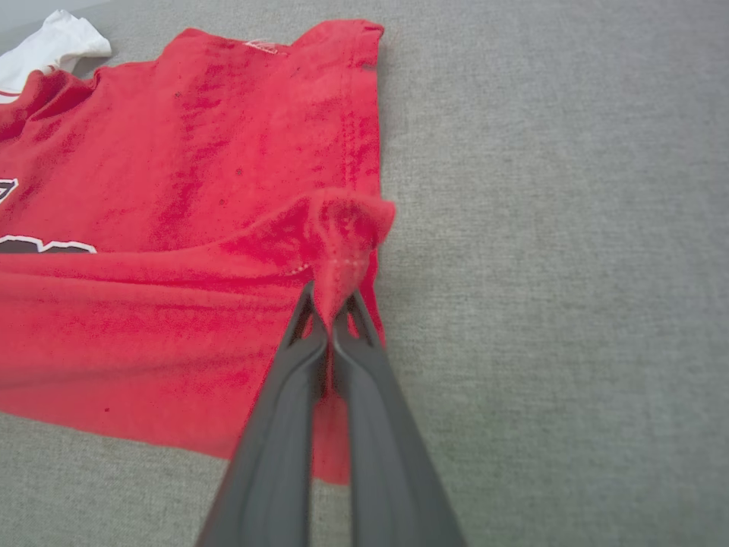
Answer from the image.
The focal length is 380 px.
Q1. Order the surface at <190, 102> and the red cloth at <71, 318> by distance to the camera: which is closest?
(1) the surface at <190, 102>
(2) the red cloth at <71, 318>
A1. 2

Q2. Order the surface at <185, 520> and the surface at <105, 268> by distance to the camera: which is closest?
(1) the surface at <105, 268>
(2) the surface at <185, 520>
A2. 2

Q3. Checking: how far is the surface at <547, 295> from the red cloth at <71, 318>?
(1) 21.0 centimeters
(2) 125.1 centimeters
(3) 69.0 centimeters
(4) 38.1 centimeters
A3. 1

